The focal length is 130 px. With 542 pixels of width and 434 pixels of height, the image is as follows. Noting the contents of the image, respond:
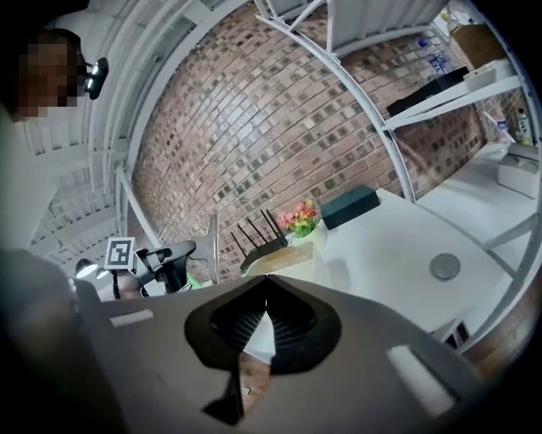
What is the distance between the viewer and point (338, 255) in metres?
0.355

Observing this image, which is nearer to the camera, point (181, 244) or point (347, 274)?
point (181, 244)

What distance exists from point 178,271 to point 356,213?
588mm

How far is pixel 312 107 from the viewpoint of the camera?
1.555ft

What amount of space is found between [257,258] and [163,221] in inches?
50.24

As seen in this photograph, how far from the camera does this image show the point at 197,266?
48.57 inches

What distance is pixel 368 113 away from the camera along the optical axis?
374mm

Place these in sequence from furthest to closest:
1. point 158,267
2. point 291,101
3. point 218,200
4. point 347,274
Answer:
point 218,200
point 291,101
point 347,274
point 158,267

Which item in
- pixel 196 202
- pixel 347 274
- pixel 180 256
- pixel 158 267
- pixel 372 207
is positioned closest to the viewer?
pixel 158 267

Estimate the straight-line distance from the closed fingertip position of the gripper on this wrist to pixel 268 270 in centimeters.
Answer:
25.3

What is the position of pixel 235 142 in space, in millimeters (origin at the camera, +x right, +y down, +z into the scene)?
(-200, -401, 652)

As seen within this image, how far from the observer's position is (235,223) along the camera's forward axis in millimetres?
848

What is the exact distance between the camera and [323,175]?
22.80 inches

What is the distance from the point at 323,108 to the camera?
0.462 meters

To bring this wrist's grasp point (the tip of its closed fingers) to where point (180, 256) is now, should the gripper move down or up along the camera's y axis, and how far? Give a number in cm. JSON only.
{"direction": "down", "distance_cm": 3.3}

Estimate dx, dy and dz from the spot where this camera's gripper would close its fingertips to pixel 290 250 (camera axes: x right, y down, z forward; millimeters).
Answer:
(57, 37, 202)

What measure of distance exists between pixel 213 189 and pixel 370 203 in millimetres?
865

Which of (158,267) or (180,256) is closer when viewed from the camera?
(158,267)

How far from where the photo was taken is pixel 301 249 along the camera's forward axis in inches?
11.43

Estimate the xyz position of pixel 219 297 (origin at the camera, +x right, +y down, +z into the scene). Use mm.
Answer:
(-30, 50, 66)

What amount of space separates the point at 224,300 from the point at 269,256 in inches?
11.24

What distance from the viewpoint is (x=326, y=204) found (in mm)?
596

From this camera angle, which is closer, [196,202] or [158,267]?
[158,267]

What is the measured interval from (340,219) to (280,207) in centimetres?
32.9

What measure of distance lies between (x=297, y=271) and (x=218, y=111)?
88.4cm

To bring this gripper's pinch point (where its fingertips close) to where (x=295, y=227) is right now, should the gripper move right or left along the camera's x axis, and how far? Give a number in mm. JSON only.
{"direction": "right", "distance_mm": 93}

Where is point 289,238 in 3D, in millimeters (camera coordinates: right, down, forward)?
(99, 131, 679)
